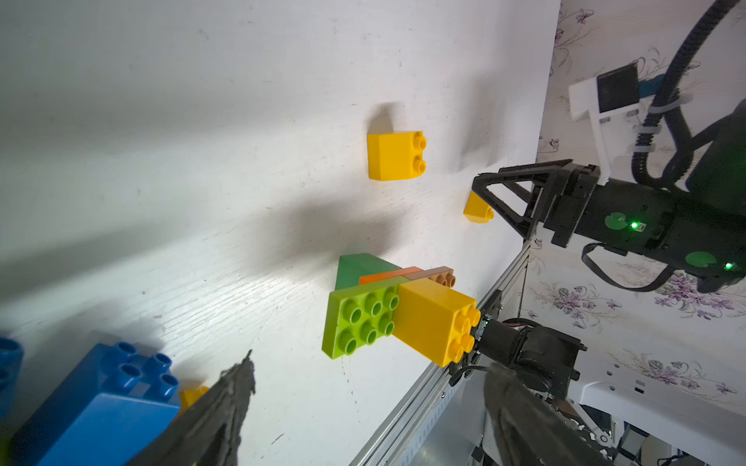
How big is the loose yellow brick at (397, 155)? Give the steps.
Physical size ≈ 4.1 cm
Edges: (368, 158), (422, 154)
Apparent size = sqrt((422 - 368)^2 + (158 - 154)^2) = 54 px
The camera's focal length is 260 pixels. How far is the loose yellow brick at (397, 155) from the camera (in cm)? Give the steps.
Depth = focal length * physical size / apparent size = 260 * 4.1 / 54 = 19.7 cm
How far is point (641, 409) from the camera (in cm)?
32.8
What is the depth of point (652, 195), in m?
0.228
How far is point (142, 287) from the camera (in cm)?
11.9
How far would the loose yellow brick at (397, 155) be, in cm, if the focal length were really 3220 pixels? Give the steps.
Depth = focal length * physical size / apparent size = 3220 * 4.1 / 54 = 244.5 cm
